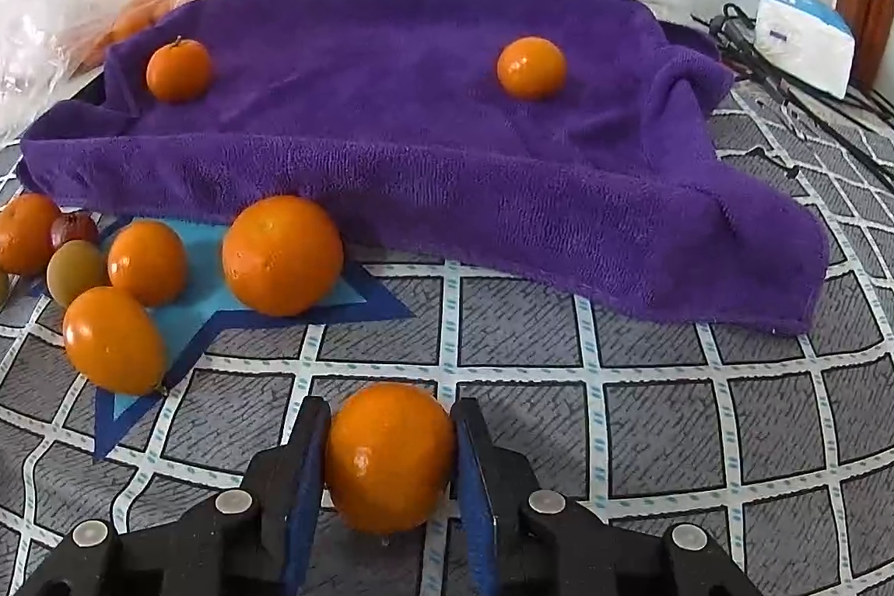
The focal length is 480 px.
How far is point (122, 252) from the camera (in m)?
0.149
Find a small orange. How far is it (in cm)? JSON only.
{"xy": [389, 461], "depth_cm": 9.5}
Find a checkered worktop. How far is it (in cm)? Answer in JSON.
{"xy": [731, 445], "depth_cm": 10.6}
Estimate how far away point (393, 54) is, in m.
0.255
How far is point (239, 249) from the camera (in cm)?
14.1
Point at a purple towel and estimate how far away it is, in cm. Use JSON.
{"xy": [420, 149], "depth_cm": 14.1}
